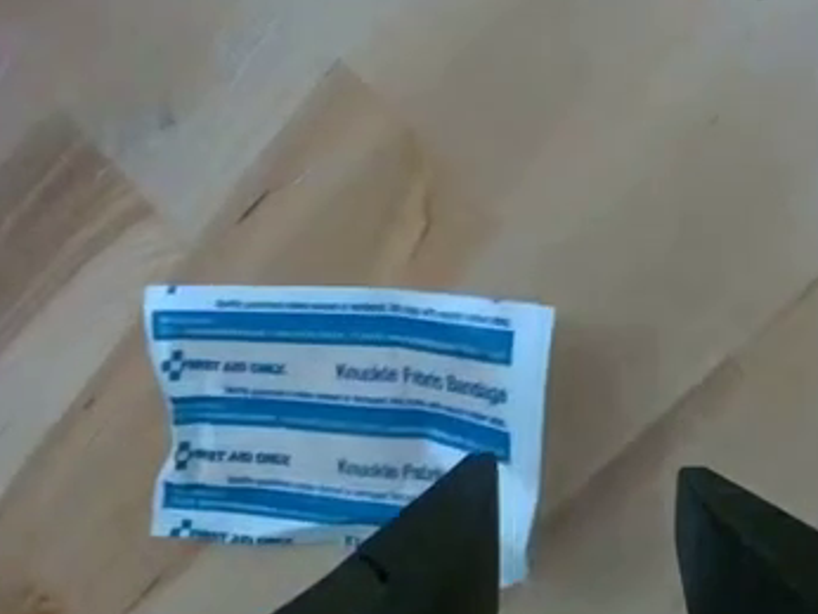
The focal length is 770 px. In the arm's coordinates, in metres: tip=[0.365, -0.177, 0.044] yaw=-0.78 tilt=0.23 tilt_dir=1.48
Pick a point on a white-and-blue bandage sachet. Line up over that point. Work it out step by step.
White-and-blue bandage sachet: at (348, 423)
Going straight down, the gripper lands at: (601, 439)
Error right in the image ~ -0.049 m
Error up in the image ~ 0.000 m
Image right, in the arm's axes = (cos(yaw), sin(yaw)) = (cos(-0.78), sin(-0.78)) = (0.711, -0.703)
Image up, in the arm's axes = (-sin(yaw), cos(yaw)) = (0.703, 0.711)
Move = error right * image right + error up * image up = -0.049 * (0.711, -0.703) + 0.000 * (0.703, 0.711) = (-0.035, 0.034) m
Goal = tip + move = (0.365, -0.177) + (-0.035, 0.034) = (0.330, -0.143) m
Distance to move = sqrt((-0.035)**2 + 0.034**2) = 0.049 m
Lined up before moving (within 0.02 m)? 0.049 >= 0.02, so no
